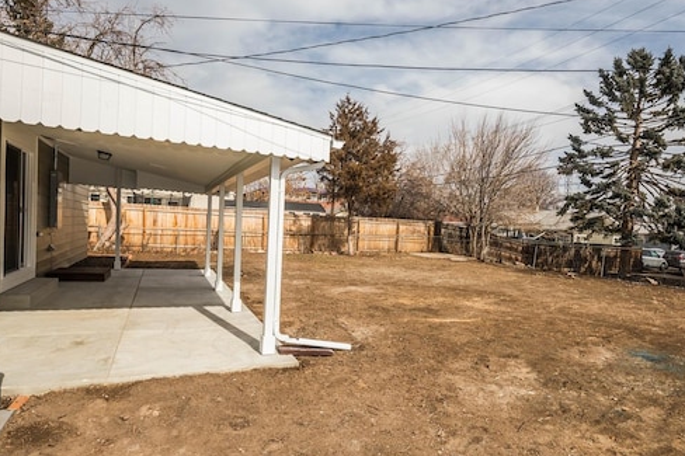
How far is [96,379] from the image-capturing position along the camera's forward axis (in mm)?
3891

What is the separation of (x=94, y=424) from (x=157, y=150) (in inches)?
131

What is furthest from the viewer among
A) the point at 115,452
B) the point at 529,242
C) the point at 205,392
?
the point at 529,242

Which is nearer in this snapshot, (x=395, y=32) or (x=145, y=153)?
(x=145, y=153)

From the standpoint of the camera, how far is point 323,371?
4580 mm

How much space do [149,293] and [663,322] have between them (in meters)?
9.63

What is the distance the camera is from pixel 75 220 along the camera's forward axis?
11.0 m

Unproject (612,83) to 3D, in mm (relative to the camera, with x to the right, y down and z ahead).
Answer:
(11734, -6253, 18688)

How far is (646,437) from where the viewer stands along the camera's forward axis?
10.9ft

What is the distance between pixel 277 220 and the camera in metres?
4.79

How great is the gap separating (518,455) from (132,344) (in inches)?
160

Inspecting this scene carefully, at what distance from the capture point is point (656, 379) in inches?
185

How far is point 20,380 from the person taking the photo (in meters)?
3.74

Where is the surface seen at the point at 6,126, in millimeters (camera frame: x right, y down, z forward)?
(-4424, -1324, 6097)

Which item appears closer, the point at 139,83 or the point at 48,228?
the point at 139,83

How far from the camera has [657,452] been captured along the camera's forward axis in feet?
10.1

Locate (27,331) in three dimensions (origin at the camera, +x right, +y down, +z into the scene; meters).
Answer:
(-3.54, 1.18, 5.10)

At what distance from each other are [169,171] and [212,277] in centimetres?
289

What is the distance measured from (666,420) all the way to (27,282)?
8.47 meters

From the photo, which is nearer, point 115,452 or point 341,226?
point 115,452

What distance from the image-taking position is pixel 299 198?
43.4 m

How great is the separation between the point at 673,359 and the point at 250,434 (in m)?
5.55

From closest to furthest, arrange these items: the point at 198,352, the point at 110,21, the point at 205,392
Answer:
the point at 205,392 < the point at 198,352 < the point at 110,21
